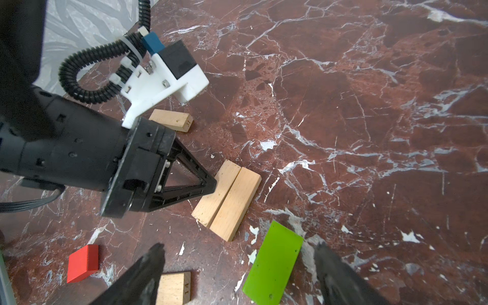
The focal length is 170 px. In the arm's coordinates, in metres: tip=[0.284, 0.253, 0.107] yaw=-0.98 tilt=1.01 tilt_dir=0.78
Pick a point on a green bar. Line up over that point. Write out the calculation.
Green bar: pixel (270, 272)
Where the gripper would land: (257, 253)
Error right in the picture ≈ 0.009 m
Error up in the picture ≈ -0.013 m
Picture right, in the arm's axes = (cos(yaw), sin(yaw)) = (cos(-0.98), sin(-0.98)) = (0.557, -0.830)
Picture up, in the arm's axes = (-sin(yaw), cos(yaw)) = (0.830, 0.557)
Move = error right × picture right + error up × picture up = 0.009 × (0.557, -0.830) + (-0.013) × (0.830, 0.557) = (-0.006, -0.015) m
Target = tip + move = (0.284, 0.253) + (-0.006, -0.015) = (0.278, 0.238) m
Length of the move = √((-0.006)² + (-0.015)²) = 0.016 m
Lined up before moving (within 0.02 m)? 0.016 < 0.02, so yes
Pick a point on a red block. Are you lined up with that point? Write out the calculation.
Red block: pixel (84, 259)
Where the gripper would land: (257, 253)
Error right in the picture ≈ -0.220 m
Error up in the picture ≈ -0.005 m
Picture right, in the arm's axes = (cos(yaw), sin(yaw)) = (cos(-0.98), sin(-0.98)) = (0.557, -0.830)
Picture up, in the arm's axes = (-sin(yaw), cos(yaw)) = (0.830, 0.557)
Move = error right × picture right + error up × picture up = -0.220 × (0.557, -0.830) + (-0.005) × (0.830, 0.557) = (-0.127, 0.180) m
Target = tip + move = (0.284, 0.253) + (-0.127, 0.180) = (0.157, 0.433) m
Length of the move = √((-0.127)² + 0.180²) = 0.220 m
Lined up (within 0.02 m)? 0.220 ≥ 0.02, so no
